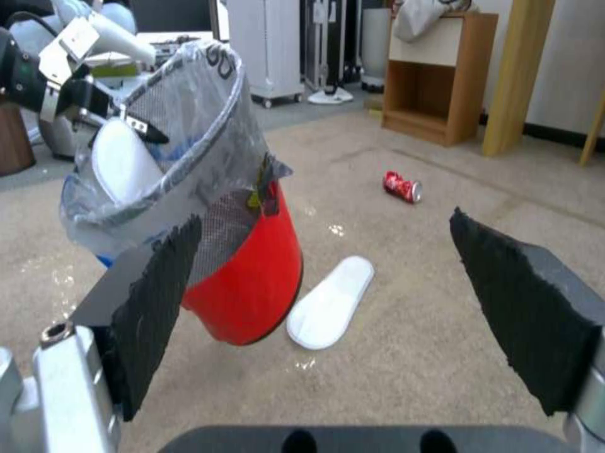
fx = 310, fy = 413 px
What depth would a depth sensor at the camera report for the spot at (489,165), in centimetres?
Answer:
Approx. 127.3 centimetres
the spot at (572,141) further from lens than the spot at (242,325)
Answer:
Yes
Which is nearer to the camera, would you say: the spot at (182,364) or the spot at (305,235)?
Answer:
The spot at (182,364)
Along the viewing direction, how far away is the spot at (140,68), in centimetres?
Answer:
Approx. 151.5 centimetres
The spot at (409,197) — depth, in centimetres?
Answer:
Approx. 100.9 centimetres
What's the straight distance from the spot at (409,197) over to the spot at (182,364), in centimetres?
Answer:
Approx. 77.4 centimetres
